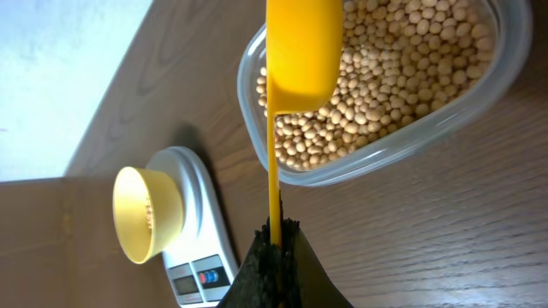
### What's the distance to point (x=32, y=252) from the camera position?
86.5 centimeters.

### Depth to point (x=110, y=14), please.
46.1 centimeters.

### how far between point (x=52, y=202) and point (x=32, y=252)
16.2 centimeters.

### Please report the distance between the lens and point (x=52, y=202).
93.3 centimeters.

